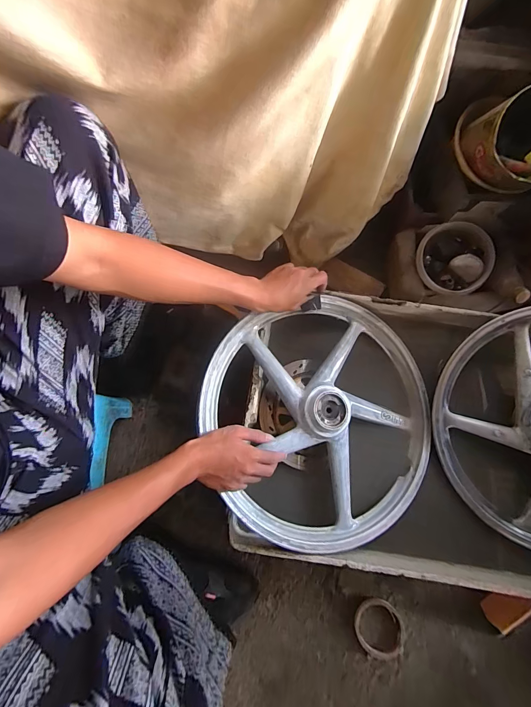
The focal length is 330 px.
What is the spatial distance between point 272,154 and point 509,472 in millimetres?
1094

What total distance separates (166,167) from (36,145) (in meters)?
0.170

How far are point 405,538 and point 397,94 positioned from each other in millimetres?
804

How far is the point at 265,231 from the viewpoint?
661 millimetres

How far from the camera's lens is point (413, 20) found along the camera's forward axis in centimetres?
37.8

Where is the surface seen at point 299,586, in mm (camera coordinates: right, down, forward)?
(66, 421, 626)

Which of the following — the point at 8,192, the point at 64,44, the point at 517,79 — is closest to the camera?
the point at 8,192

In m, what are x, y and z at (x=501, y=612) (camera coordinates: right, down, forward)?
(0.420, 0.453, 0.578)

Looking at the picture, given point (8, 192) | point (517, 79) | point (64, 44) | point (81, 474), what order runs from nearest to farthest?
point (8, 192)
point (64, 44)
point (81, 474)
point (517, 79)

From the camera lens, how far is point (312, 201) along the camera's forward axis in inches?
26.29

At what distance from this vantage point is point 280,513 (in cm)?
59.3

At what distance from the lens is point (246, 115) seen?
1.428 feet

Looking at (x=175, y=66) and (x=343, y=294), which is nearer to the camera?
(x=175, y=66)

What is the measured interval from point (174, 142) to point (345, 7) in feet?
0.871

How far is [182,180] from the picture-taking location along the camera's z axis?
0.528m

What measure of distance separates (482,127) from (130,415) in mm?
866

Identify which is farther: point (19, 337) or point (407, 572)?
point (407, 572)

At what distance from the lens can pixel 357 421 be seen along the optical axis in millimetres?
712

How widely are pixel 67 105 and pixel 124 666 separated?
1.975 feet

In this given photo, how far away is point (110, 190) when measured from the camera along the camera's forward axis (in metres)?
0.468

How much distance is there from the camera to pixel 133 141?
1.607 ft

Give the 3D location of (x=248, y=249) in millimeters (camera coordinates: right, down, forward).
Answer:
(-31, -218, 689)

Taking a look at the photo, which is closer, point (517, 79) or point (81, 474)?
point (81, 474)
